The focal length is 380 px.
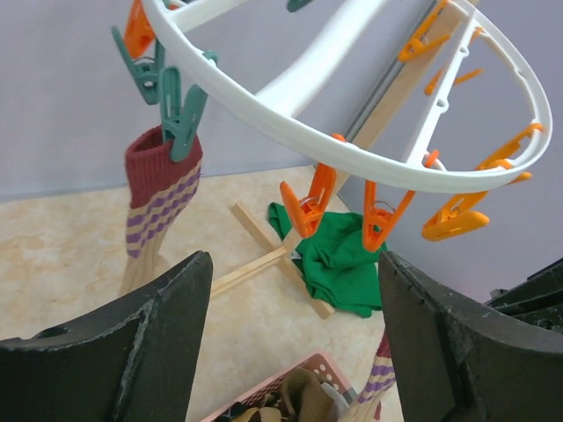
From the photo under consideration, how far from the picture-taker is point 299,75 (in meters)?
0.217

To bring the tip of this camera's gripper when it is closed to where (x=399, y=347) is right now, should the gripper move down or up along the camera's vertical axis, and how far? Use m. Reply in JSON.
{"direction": "down", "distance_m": 0.024}

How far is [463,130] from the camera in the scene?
77.4cm

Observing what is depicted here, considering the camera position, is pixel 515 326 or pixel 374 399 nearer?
pixel 515 326

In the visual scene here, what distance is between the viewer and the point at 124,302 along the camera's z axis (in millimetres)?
95

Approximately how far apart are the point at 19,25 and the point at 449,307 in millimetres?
539

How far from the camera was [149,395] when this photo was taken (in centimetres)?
8.7

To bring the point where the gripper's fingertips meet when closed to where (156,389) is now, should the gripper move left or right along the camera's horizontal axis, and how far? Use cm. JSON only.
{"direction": "left", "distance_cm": 3.5}

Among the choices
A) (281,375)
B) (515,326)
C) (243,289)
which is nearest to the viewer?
(515,326)

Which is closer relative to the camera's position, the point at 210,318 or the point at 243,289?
the point at 210,318

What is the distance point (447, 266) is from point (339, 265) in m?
0.311

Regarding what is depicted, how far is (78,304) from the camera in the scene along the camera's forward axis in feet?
1.656

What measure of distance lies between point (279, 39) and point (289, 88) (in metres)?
0.497

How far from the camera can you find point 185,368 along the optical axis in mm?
115

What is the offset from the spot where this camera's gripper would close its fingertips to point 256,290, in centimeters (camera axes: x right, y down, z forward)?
(-4.6, 11.4, 49.2)

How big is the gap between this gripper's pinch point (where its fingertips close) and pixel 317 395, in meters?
0.367

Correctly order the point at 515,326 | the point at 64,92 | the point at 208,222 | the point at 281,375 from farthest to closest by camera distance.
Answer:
the point at 208,222
the point at 64,92
the point at 281,375
the point at 515,326

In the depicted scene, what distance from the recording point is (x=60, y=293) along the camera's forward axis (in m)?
0.505

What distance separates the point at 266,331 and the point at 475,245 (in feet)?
1.602

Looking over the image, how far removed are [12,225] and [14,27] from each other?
0.861 feet

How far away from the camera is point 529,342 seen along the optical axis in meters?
0.061

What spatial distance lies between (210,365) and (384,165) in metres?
0.432

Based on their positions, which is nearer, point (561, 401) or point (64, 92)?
point (561, 401)

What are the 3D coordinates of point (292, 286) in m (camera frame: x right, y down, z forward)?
(0.020, 0.135, 0.681)

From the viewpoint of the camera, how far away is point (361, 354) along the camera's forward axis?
25.24 inches

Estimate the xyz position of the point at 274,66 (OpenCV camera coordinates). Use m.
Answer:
(-0.011, -0.263, 0.690)

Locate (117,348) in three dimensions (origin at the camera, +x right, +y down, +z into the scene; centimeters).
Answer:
(-3.1, 2.6, 7.2)
